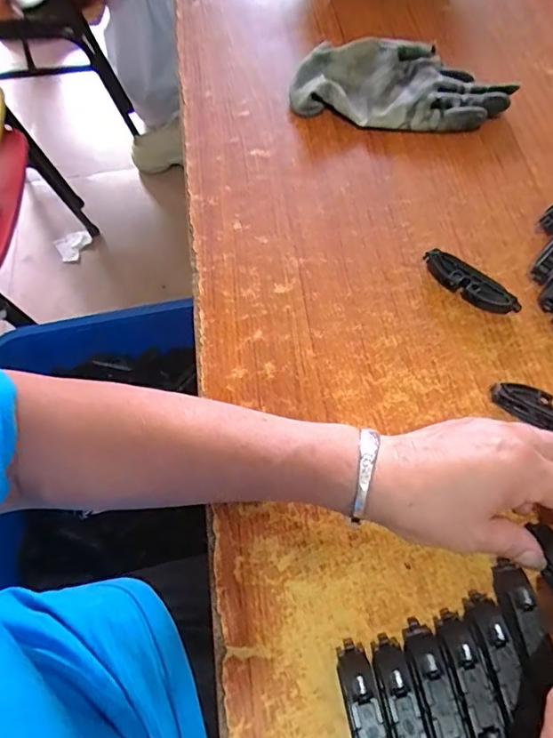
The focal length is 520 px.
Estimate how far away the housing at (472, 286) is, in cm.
40.7
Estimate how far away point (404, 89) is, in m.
0.494
